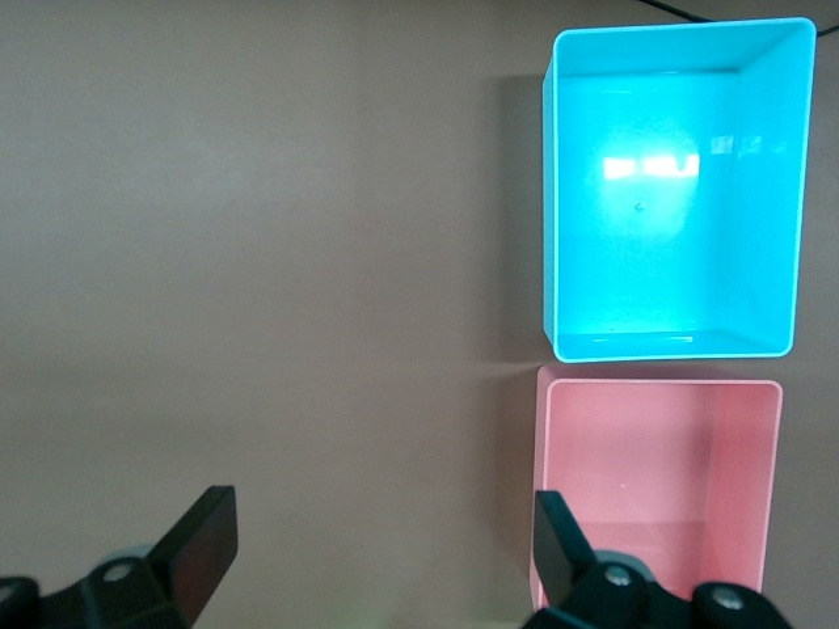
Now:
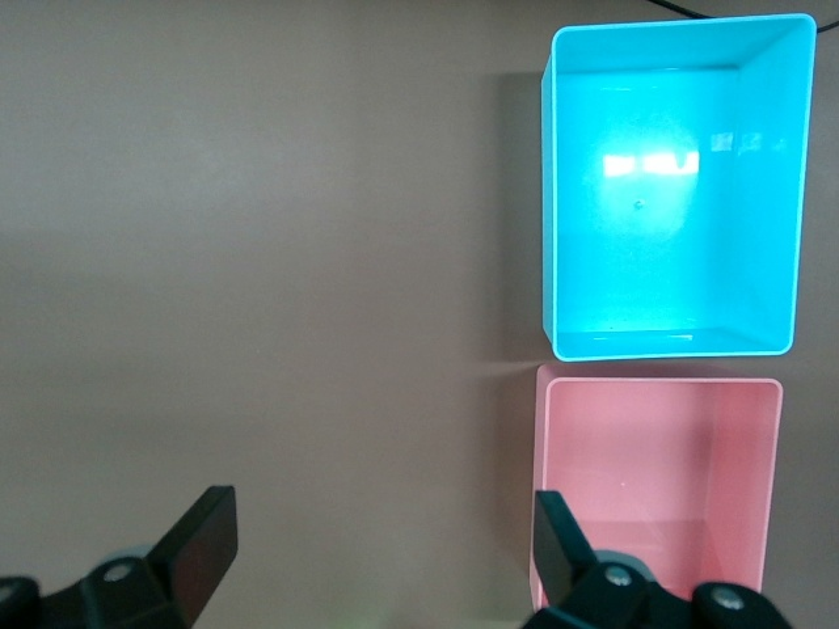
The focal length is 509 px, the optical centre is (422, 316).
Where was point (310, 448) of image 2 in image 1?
[310, 449]
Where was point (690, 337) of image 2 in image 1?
[690, 339]
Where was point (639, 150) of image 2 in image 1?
[639, 152]
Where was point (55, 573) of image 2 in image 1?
[55, 573]
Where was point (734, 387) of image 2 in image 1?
[734, 389]
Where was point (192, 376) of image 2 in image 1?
[193, 377]
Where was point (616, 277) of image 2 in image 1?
[617, 278]
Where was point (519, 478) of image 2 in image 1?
[520, 479]
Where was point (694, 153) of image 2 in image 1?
[694, 156]
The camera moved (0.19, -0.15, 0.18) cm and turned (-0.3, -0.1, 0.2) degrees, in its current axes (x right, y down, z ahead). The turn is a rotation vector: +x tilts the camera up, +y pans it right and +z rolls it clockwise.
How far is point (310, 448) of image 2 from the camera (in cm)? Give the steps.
Match in image 1: (310, 449)
Lens distortion: small
Without the rotation = (310, 449) rotated by (0.3, 0.1, -0.2) degrees = (312, 446)
Disparity in x = 312 - 310 = 2 px, too small to triangulate
Estimated depth ≈ 64.8 cm
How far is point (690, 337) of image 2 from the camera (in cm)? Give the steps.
Match in image 1: (690, 339)
Lens distortion: small
Without the rotation = (690, 339) rotated by (0.3, 0.1, -0.2) degrees = (691, 335)
Disparity in y = 335 - 337 = -2 px, too small to triangulate
Estimated depth ≈ 57.3 cm
